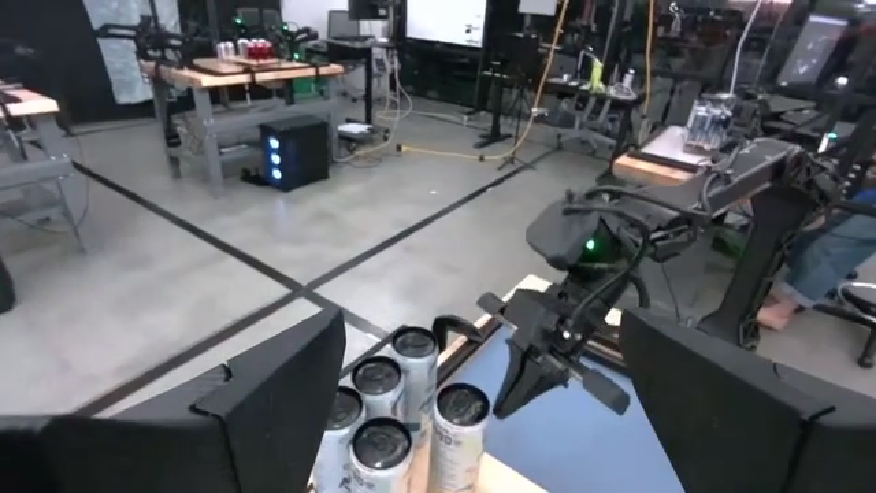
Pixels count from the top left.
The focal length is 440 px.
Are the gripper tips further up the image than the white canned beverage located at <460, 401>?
yes
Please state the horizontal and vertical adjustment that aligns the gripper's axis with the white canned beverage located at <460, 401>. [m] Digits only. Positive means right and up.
[0.009, -0.250]
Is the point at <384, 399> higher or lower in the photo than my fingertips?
lower
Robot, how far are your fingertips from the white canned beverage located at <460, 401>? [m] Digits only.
0.378
